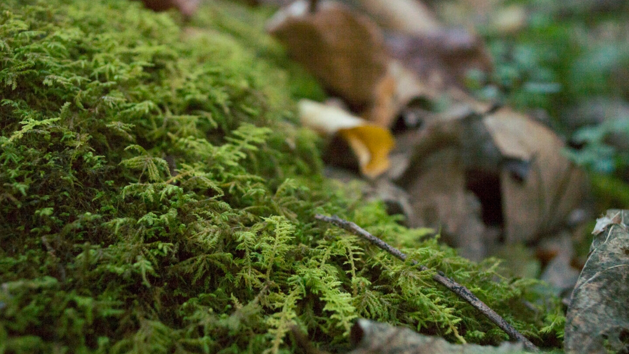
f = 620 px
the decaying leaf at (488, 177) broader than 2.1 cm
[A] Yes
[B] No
A
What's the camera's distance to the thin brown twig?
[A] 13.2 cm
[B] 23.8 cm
A
